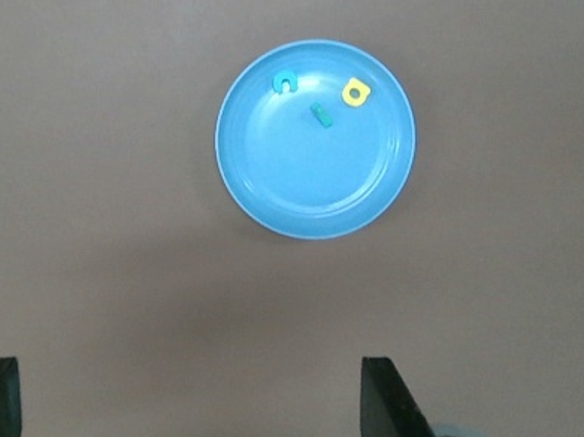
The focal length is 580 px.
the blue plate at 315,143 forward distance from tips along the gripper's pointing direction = 0.428 m
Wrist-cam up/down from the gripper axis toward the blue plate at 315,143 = up
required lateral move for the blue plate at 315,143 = right
